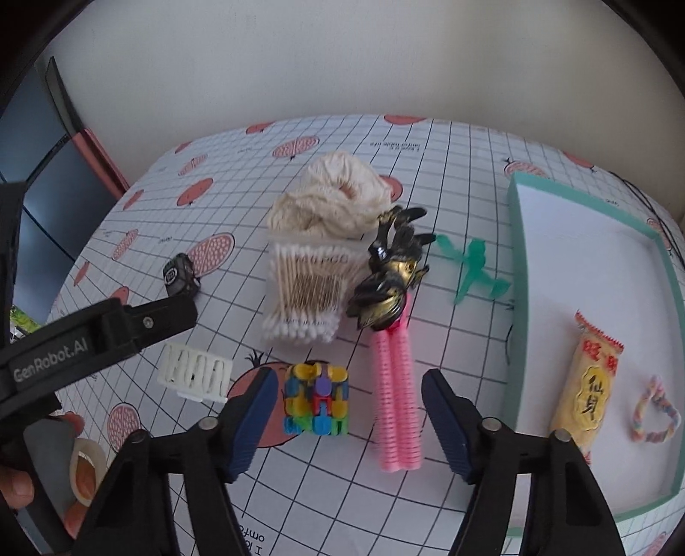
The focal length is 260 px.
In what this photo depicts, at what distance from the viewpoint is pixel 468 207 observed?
216 millimetres

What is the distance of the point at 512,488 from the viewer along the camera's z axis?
4.4cm

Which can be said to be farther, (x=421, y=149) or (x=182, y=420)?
(x=421, y=149)

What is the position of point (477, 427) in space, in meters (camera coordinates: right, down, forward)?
(0.043, 0.041, 0.070)

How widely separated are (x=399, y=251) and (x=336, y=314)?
0.177ft

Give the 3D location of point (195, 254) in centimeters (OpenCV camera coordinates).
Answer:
(-16.8, -5.1, 25.7)

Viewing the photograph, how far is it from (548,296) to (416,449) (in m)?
0.146

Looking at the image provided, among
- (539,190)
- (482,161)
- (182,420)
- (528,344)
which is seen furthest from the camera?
(482,161)

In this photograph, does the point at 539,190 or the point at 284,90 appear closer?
the point at 539,190

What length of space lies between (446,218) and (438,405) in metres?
0.176

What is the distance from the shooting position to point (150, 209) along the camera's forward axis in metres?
0.364

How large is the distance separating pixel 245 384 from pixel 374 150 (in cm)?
29.5

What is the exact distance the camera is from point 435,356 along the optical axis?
0.158 metres

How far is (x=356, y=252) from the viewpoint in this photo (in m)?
0.179

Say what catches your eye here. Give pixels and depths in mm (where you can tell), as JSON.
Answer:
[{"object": "pink ribbed hair roller", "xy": [395, 402], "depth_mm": 130}, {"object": "teal-rimmed white tray", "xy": [600, 214]}, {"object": "yellow-and-red snack packet", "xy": [592, 384]}, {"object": "multicoloured block cube", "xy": [316, 399], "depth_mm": 126}]

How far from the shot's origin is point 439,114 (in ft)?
1.138

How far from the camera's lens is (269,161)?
1.080 feet

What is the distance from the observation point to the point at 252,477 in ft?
0.449
